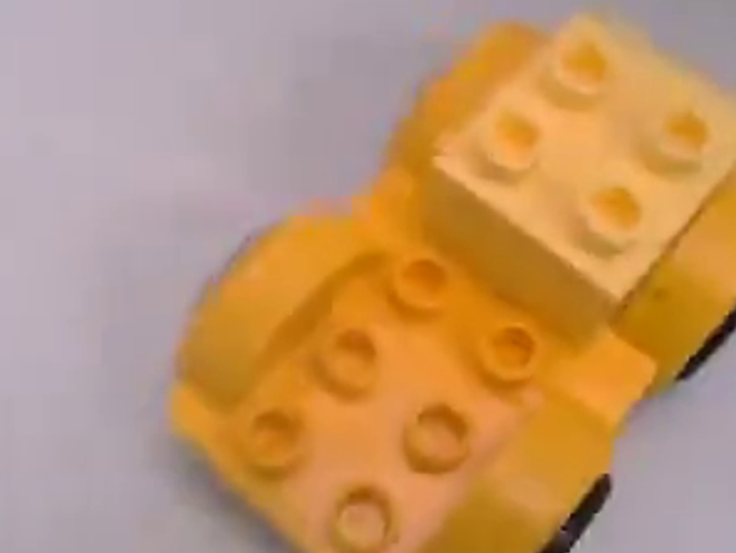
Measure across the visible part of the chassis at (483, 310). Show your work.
Real size ≈ 9.0 cm
Edges: (284, 539), (691, 71)
Apparent size = √((691 − 284)² + (539 − 71)²) = 620 px
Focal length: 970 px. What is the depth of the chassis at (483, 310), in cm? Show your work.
Depth = focal length × real size ÷ apparent size = 970 × 9.0 ÷ 620 = 14.1 cm
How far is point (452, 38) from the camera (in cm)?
19.3
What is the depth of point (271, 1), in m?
0.198
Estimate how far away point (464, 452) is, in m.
0.132
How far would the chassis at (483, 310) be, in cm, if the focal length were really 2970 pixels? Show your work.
Depth = focal length × real size ÷ apparent size = 2970 × 9.0 ÷ 620 = 43.1 cm
